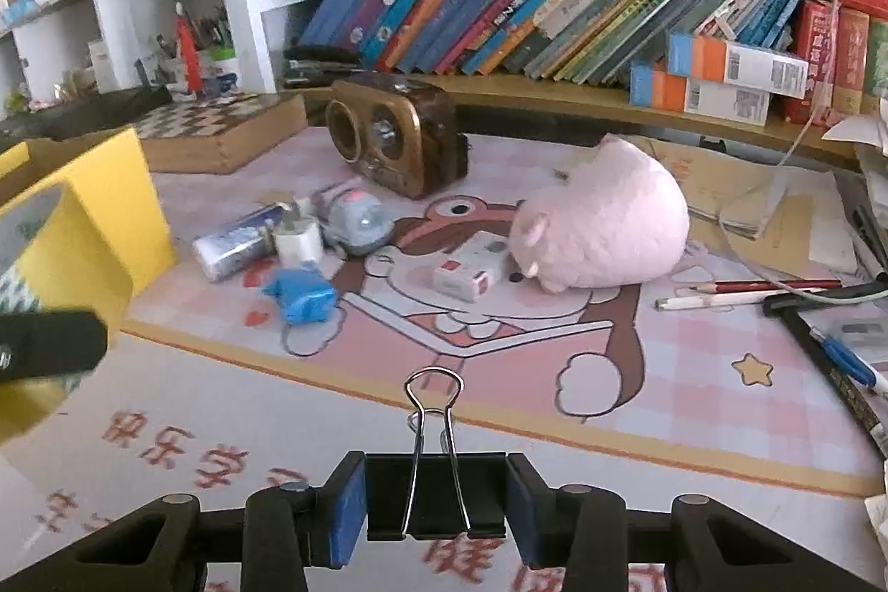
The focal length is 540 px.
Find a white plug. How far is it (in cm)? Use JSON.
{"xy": [299, 238], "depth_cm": 34.7}
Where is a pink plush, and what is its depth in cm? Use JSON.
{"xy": [604, 220], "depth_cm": 27.2}
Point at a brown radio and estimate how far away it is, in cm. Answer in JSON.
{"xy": [396, 138], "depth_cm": 39.1}
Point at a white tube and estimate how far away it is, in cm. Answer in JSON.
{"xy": [234, 242], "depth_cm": 34.9}
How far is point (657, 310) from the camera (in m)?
0.295
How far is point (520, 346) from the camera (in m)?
0.283
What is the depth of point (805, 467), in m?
0.201
